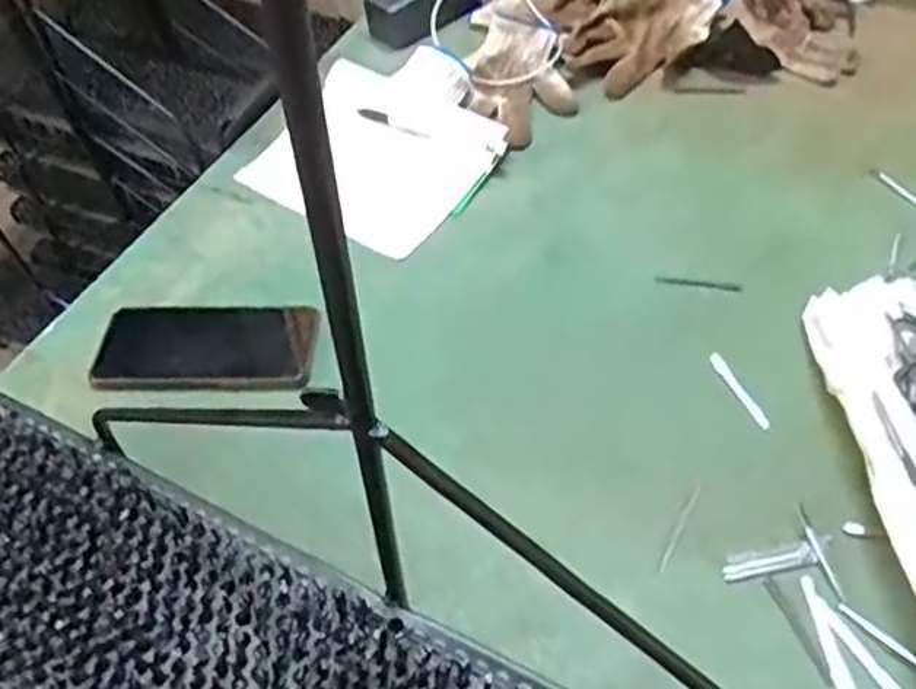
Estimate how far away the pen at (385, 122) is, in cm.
77.1
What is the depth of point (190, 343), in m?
0.622
